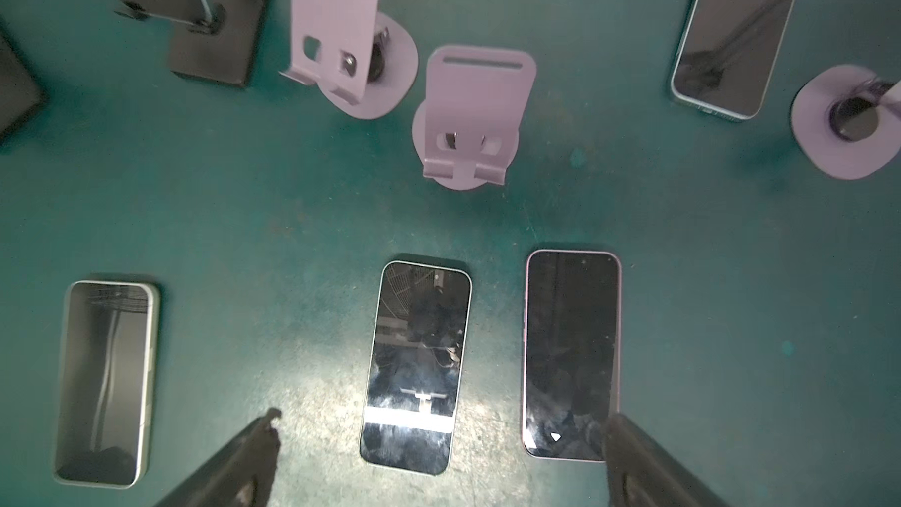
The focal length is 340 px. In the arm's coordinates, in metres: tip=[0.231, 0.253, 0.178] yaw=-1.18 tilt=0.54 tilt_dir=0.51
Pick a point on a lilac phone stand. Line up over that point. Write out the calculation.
Lilac phone stand: pixel (465, 131)
Where the gripper would land: (451, 330)
Gap right in the picture ≈ 0.011 m
Gap up in the picture ≈ 0.125 m
Picture right, in the arm's axes = (cos(yaw), sin(yaw)) = (cos(-1.18), sin(-1.18)) = (0.381, -0.925)
Picture up, in the arm's axes = (-sin(yaw), cos(yaw)) = (0.925, 0.381)
Move = gap right · picture right + gap up · picture up = 0.011 · (0.381, -0.925) + 0.125 · (0.925, 0.381) = (0.120, 0.037) m
New position = tip + move = (0.231, 0.253) + (0.120, 0.037) = (0.351, 0.290) m
Distance to move = √(0.120² + 0.037²) = 0.126 m
Lined up before the move (within 0.02 m)? 0.126 ≥ 0.02, so no
